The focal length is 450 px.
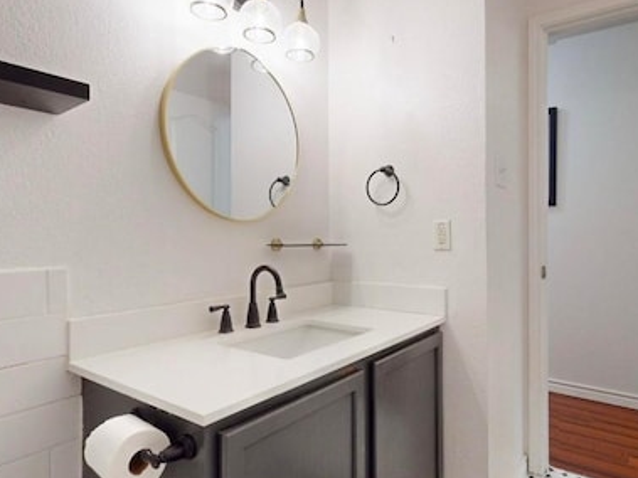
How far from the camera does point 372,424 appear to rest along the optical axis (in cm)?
139

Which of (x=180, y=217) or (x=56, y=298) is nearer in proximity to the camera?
(x=56, y=298)

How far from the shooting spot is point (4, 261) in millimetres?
1035

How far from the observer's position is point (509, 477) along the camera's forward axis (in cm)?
202

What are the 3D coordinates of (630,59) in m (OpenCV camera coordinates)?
(1.94, -1.13, 3.00)

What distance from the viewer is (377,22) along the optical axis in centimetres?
201

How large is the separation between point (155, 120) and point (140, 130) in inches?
2.6

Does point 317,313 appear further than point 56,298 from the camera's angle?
Yes

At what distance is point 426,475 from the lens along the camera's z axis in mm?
1728

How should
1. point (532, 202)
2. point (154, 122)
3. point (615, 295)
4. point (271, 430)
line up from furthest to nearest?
point (615, 295)
point (532, 202)
point (154, 122)
point (271, 430)

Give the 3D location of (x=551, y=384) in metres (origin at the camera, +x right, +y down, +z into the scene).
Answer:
(1.60, 1.01, 3.32)

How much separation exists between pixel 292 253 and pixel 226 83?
2.40 ft

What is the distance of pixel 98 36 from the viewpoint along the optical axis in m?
1.22

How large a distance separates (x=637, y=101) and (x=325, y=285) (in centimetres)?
240

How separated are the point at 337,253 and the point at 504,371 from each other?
33.4 inches

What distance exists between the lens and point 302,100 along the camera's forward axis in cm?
199

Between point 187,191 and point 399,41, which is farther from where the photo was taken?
point 399,41

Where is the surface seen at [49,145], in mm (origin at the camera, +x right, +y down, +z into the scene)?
(-701, -243, 1120)

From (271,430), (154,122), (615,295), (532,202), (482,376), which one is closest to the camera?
(271,430)

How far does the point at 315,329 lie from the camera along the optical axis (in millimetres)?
1792

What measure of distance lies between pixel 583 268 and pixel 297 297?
2.24m

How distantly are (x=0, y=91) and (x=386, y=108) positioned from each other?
145cm

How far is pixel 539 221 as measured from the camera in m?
2.22
